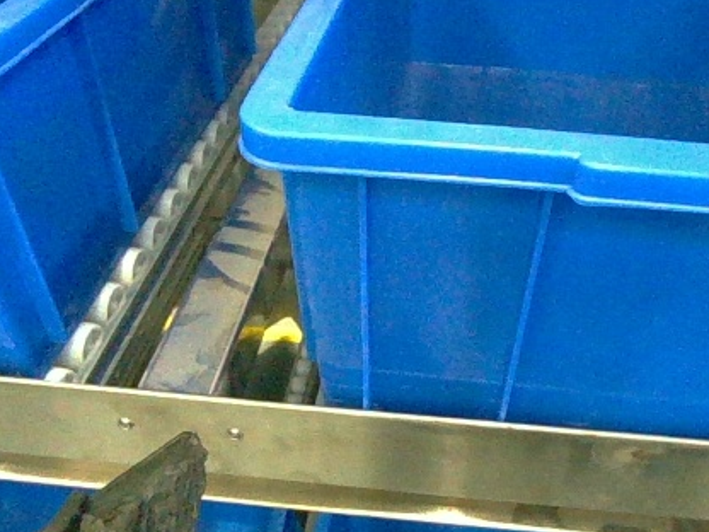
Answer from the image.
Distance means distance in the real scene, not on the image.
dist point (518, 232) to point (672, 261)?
6 centimeters
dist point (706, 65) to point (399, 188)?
54 centimeters
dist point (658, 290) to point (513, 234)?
6 centimeters
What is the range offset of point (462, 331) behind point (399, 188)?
5 centimeters
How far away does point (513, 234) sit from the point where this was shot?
24 centimeters
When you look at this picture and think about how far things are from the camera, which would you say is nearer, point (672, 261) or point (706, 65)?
point (672, 261)
